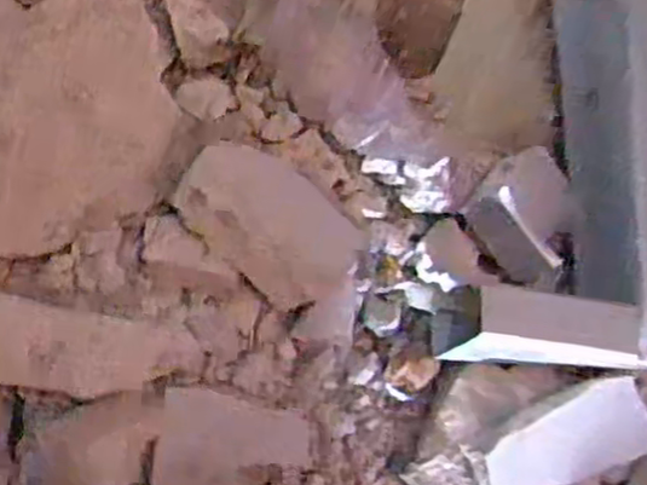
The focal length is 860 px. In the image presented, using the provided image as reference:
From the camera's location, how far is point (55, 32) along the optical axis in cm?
54.2

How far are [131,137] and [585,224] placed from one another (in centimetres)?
31.0

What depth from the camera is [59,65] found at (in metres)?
0.546

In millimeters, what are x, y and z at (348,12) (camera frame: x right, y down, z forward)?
(17, -167, 629)

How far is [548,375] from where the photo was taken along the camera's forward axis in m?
0.599

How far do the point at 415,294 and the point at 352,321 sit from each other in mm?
47

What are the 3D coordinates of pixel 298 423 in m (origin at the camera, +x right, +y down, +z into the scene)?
(-0.019, 0.128, 0.615)

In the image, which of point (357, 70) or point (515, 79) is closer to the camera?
point (357, 70)

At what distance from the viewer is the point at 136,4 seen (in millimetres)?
565

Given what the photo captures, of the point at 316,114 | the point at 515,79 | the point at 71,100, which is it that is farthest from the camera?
the point at 515,79

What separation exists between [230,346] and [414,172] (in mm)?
172

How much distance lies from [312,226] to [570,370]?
0.189m

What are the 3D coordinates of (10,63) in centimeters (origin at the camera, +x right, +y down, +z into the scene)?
(-20.5, -11.8, 53.7)

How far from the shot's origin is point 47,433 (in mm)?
553

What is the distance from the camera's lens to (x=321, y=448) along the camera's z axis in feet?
2.032

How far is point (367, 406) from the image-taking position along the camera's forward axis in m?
0.624

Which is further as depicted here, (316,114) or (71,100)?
(316,114)

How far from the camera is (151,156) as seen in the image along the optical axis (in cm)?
56.1

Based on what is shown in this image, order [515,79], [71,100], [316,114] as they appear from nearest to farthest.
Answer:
[71,100] < [316,114] < [515,79]

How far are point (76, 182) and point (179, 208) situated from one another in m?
0.071

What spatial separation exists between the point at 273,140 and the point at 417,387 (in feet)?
0.650

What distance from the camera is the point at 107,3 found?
1.819 feet
